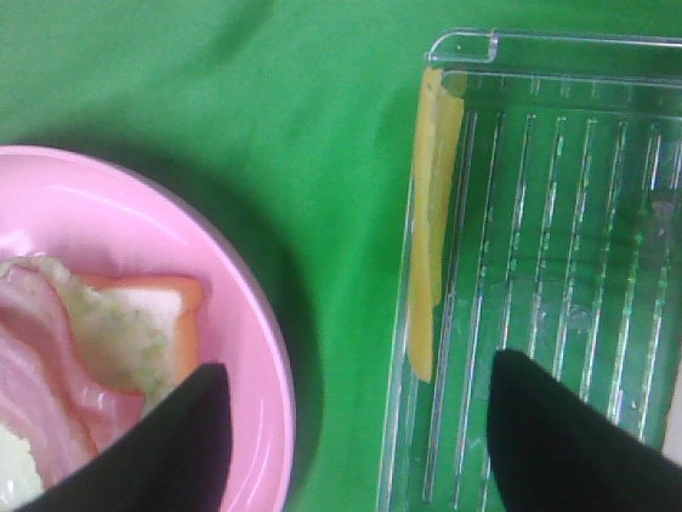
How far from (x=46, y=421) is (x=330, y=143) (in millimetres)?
144

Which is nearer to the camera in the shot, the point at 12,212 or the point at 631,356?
the point at 631,356

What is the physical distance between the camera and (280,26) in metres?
0.241

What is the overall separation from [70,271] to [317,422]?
11.7 cm

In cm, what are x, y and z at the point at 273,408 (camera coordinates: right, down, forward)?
(-2.7, 6.0, 24.3)

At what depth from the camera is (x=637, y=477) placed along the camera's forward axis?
2.97 inches

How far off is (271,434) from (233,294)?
0.058 meters

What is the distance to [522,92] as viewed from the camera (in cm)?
22.9

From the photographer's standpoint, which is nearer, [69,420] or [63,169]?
[69,420]

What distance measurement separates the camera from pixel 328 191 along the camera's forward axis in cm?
24.6

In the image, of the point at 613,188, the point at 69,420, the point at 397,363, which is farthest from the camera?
the point at 397,363

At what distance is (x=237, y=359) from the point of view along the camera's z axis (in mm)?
255

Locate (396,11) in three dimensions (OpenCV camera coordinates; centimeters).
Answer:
(2.1, -9.4, 23.3)

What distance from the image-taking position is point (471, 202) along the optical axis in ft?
0.779

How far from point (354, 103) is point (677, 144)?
121 millimetres

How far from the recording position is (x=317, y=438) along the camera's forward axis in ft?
0.854

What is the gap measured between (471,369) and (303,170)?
0.346 feet

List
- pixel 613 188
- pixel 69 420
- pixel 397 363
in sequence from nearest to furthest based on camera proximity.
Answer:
1. pixel 69 420
2. pixel 613 188
3. pixel 397 363

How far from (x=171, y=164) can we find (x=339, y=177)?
2.82 inches

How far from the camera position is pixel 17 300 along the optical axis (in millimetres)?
236

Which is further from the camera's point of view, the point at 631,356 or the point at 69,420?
the point at 631,356

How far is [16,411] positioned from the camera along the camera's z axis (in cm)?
22.8

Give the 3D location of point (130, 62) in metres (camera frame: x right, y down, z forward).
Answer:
(-0.087, -0.080, 0.254)
